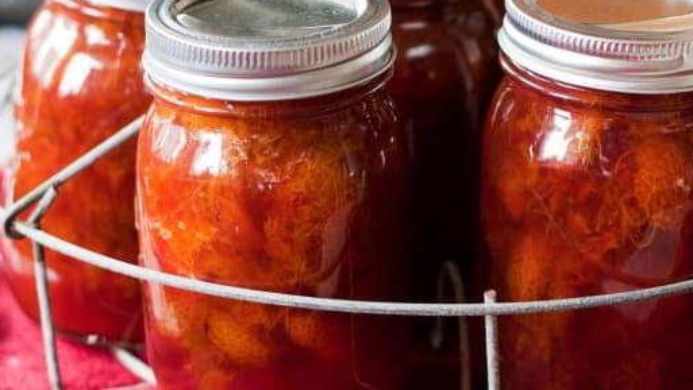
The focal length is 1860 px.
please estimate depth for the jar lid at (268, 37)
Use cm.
55.7

